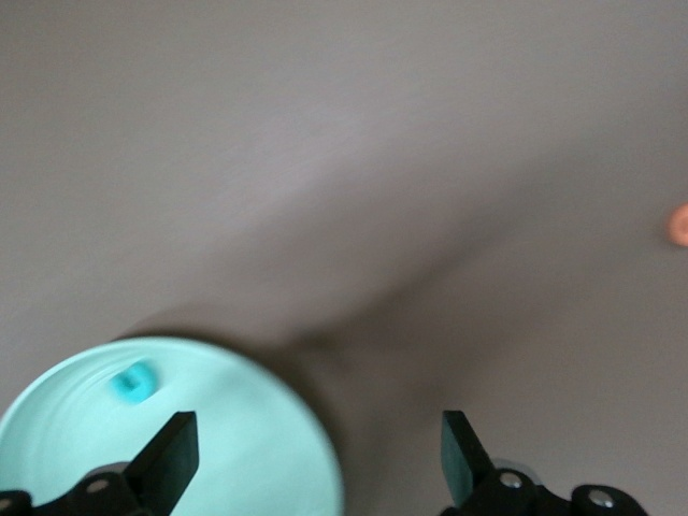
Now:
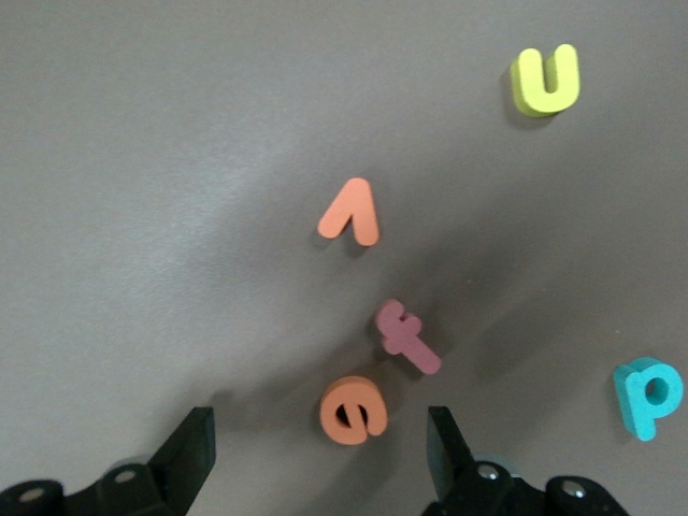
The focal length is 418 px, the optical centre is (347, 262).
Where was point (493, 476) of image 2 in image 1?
on the gripper
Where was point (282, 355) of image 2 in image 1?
[668, 172]
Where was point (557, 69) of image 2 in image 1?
out of view
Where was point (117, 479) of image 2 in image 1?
on the gripper
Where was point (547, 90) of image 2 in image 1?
out of view
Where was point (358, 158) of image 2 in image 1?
out of view
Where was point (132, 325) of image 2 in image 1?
[579, 128]
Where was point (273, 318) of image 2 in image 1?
[671, 144]
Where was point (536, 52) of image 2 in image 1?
out of view
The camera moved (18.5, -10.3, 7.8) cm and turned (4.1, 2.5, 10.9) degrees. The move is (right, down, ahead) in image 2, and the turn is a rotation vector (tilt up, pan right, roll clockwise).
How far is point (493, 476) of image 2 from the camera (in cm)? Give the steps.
Match in image 1: it moves with the camera, so can't triangulate
Estimated depth ≈ 10.5 cm
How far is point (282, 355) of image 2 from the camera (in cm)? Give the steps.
Match in image 1: (668, 172)
Lens distortion: small
Corrected for the turn = (668, 172) rotated by (-4.1, -2.5, -10.9) degrees = (616, 151)
Disparity in x = 616 - 282 = 334 px
Pixels from centre = 616 - 347 = 269 px
Depth = (focal length × move right - pixels from centre × move ahead) / disparity = (418 × 18.5 - 269 × 7.8) / 334 = (7733 - 2098.2) / 334 = 5634.8 / 334 = 16.9 cm
